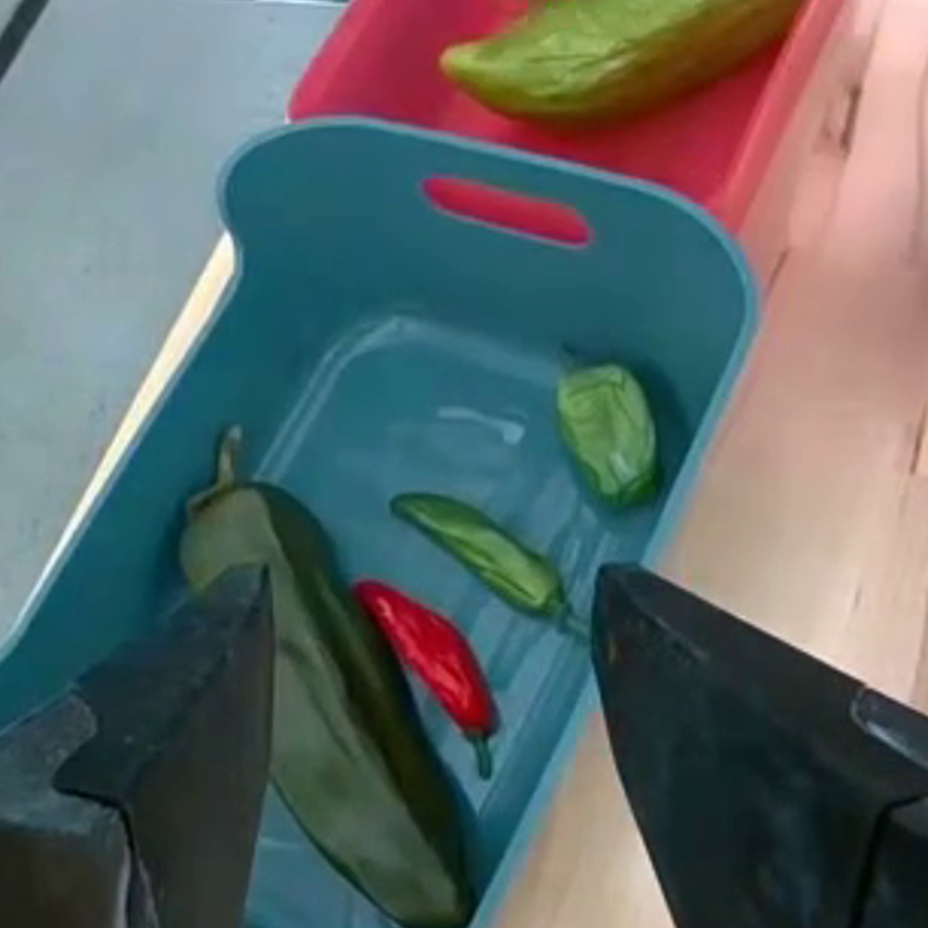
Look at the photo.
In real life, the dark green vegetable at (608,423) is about 38 mm long.
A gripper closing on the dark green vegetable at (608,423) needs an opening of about 23 mm.
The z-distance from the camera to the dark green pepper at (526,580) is 261 mm.
